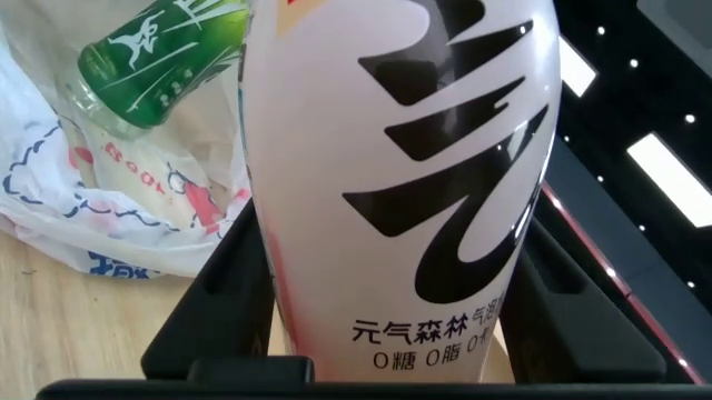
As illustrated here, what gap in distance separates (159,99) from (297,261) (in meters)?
0.263

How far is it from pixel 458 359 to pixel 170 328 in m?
0.061

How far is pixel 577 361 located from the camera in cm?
6.5

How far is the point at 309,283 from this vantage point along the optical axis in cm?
7.1

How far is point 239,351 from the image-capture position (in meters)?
0.068

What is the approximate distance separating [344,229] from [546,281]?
0.054 metres

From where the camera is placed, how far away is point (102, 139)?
10.40 inches

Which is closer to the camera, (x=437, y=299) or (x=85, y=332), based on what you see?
(x=437, y=299)

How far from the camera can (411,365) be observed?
78 mm

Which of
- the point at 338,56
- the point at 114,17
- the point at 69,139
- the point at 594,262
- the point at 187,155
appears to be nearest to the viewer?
the point at 338,56

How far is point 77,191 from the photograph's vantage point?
0.553ft

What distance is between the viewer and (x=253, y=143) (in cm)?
6.5

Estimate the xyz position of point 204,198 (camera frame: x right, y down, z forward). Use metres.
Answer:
(-0.141, -0.002, 0.341)

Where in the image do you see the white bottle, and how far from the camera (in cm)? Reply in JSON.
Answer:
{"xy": [412, 189], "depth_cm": 6.0}

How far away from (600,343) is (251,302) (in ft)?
0.225

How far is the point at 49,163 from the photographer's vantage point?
17.0cm

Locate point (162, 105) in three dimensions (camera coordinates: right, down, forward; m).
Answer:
(-0.149, -0.074, 0.280)
